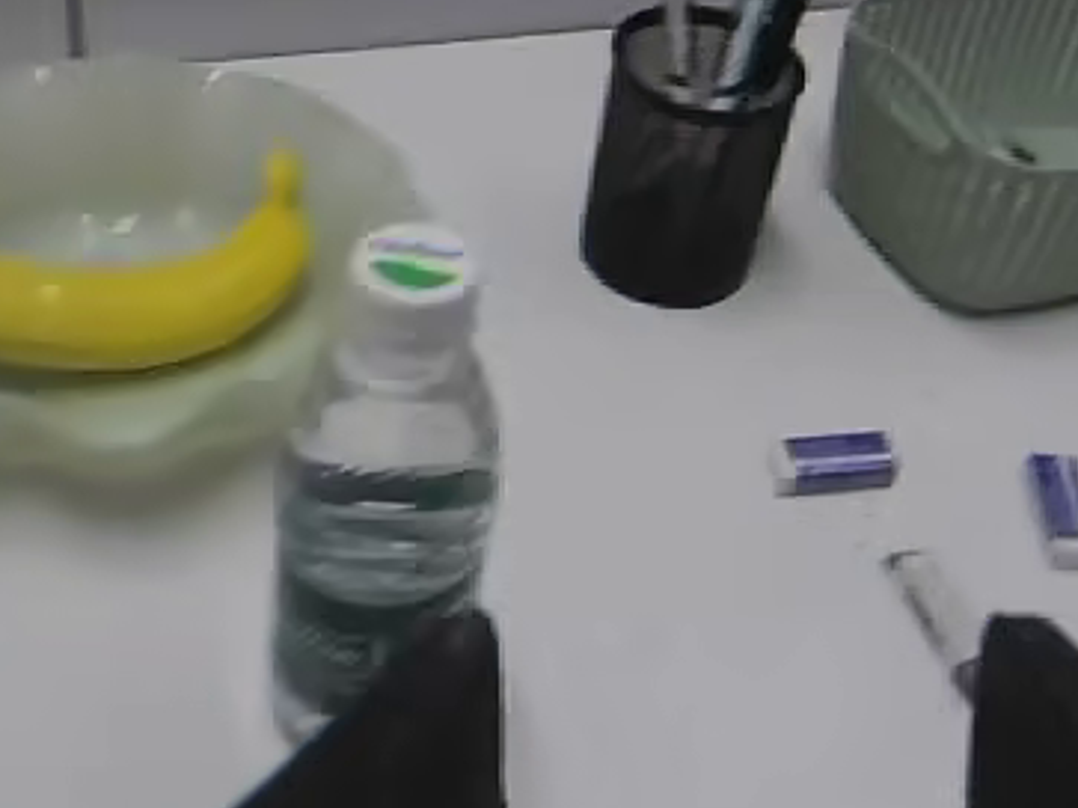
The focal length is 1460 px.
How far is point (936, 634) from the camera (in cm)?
51.1
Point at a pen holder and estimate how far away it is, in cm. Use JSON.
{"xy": [684, 170], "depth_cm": 58.1}
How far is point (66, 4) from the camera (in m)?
0.654
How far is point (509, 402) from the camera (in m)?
0.563
